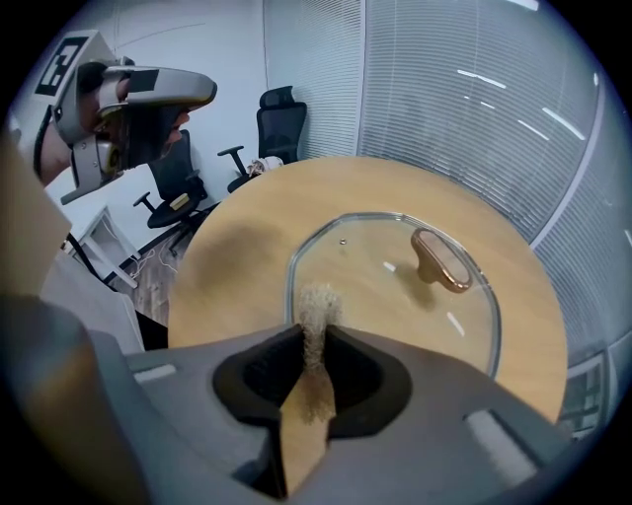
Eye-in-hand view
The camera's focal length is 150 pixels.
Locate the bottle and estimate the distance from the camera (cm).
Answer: Bottle not visible.
Which is further into the scene, the copper-coloured handle or pixel (262, 326)?
Answer: pixel (262, 326)
